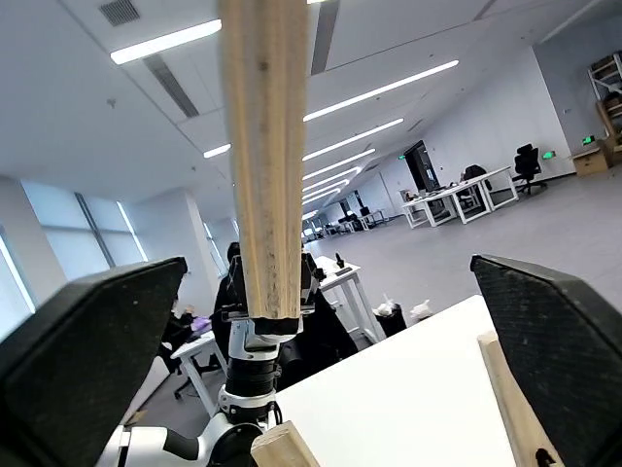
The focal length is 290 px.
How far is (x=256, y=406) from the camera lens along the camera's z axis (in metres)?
0.377

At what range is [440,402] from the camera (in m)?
0.542

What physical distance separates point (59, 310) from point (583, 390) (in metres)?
0.100

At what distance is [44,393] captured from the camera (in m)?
0.048

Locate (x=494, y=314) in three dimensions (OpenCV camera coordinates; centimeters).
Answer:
(5.0, 1.9, 8.6)

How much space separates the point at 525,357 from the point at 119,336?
0.096 m

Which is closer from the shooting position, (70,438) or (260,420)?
(70,438)

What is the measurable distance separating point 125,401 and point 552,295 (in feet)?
0.321

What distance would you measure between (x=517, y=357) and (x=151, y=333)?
0.096m

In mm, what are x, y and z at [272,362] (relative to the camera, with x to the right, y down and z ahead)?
(-64, 148, 384)

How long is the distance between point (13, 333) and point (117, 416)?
28 millimetres

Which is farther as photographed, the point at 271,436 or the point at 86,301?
the point at 271,436

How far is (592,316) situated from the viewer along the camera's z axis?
0.181ft

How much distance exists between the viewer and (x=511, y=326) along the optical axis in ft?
0.254

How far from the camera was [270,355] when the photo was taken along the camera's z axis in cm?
37.7

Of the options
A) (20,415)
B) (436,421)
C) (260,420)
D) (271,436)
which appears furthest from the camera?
(436,421)

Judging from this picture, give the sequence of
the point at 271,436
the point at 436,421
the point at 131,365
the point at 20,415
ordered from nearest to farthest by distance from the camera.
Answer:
1. the point at 20,415
2. the point at 131,365
3. the point at 271,436
4. the point at 436,421

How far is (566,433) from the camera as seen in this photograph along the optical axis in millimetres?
61

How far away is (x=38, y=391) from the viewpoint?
4.7cm

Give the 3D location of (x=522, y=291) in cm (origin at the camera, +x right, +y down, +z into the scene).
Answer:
(4.9, 1.1, 7.2)

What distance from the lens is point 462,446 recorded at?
43.7 cm

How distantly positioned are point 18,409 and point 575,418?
0.324 feet

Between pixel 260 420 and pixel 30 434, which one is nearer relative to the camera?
pixel 30 434
